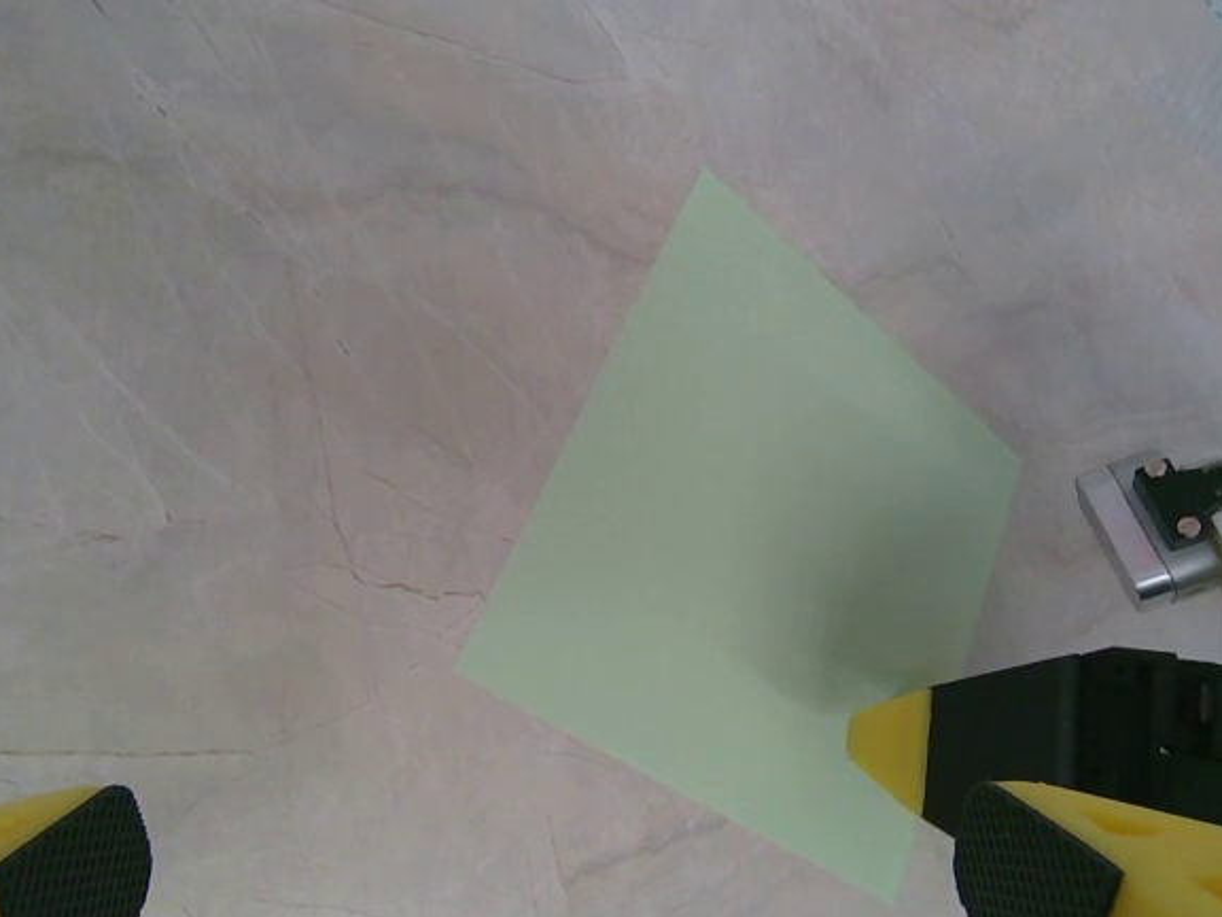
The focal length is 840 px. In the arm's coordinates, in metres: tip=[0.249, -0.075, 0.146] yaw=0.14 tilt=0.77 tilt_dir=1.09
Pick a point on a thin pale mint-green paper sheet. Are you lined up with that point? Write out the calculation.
Thin pale mint-green paper sheet: pixel (754, 557)
Spot straight below the gripper: (287, 723)
Gap right in the image ≈ 0.151 m
Gap up in the image ≈ 0.045 m
Image right, in the arm's axes = (cos(yaw), sin(yaw)) = (cos(0.14), sin(0.14)) = (0.990, 0.140)
Image up, in the arm's axes = (-sin(yaw), cos(yaw)) = (-0.140, 0.990)
Move = gap right · image right + gap up · image up = 0.151 · (0.990, 0.140) + 0.045 · (-0.140, 0.990) = (0.143, 0.066) m
Target = tip + move = (0.249, -0.075) + (0.143, 0.066) = (0.392, -0.009) m
Length of the move = √(0.143² + 0.066²) = 0.157 m
Lined up (within 0.02 m)? 0.157 ≥ 0.02, so no
